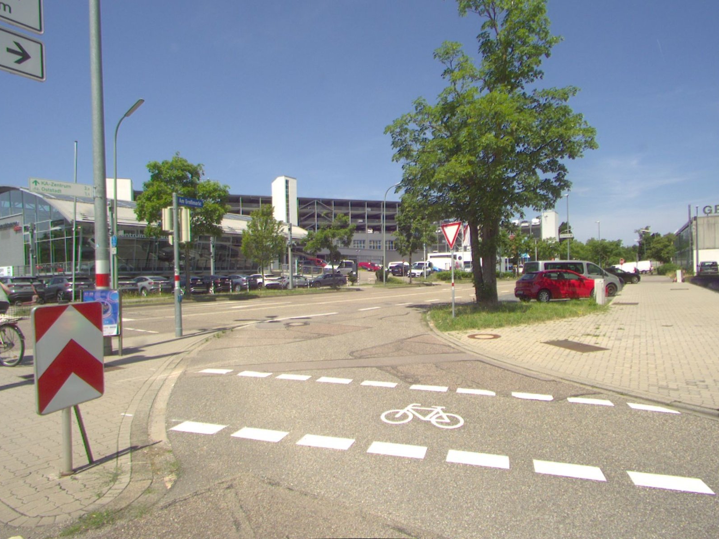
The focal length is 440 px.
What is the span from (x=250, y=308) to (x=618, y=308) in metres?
15.1

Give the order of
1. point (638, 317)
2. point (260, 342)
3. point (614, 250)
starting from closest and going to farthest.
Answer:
1. point (260, 342)
2. point (638, 317)
3. point (614, 250)

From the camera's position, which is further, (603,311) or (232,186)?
(232,186)

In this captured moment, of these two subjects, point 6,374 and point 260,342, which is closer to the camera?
point 6,374

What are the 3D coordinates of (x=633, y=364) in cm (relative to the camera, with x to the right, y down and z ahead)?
(453, 152, 725)

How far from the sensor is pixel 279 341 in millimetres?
10176

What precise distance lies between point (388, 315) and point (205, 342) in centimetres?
767

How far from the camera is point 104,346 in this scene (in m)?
3.52

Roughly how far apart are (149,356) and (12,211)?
53751 mm

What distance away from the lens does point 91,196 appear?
338 inches

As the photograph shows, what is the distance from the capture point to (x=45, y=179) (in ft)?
26.4

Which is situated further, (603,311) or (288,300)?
(288,300)

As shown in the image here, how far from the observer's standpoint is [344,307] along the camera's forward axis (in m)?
20.5

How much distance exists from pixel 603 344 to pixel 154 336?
34.1 ft

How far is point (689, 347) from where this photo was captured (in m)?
8.32

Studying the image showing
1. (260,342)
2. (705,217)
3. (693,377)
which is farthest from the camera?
(705,217)

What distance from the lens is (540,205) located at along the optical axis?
1386 cm

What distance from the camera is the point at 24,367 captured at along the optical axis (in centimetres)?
747

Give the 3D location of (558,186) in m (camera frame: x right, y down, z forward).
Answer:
(7.16, -2.88, 15.88)

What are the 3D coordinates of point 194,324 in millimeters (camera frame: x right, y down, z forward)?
(-5190, 1668, 13859)

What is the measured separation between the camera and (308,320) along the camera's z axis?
14606 mm

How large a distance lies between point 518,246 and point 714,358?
62710 mm

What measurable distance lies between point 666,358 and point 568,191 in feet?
30.0
